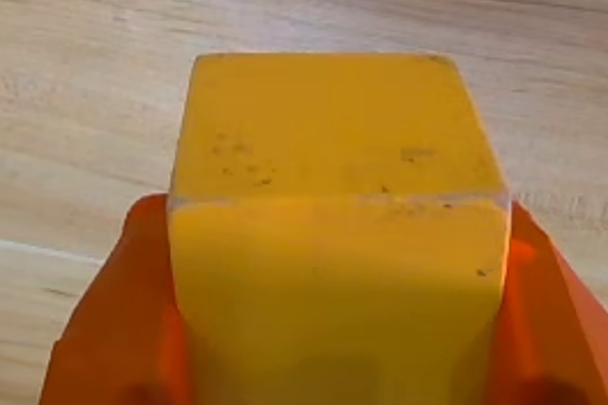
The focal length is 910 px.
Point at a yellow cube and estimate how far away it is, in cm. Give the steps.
Location: (339, 208)
Endpoints: (171, 245), (505, 245)
Size in the image = 505 - 171 = 334 px
True size: about 4.1 cm
Distance from the camera = focal length * true size / size in the image = 910 * 4.1 / 334 = 11.2 cm
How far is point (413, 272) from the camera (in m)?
0.114
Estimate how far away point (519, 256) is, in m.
0.124
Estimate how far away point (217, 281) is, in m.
0.114
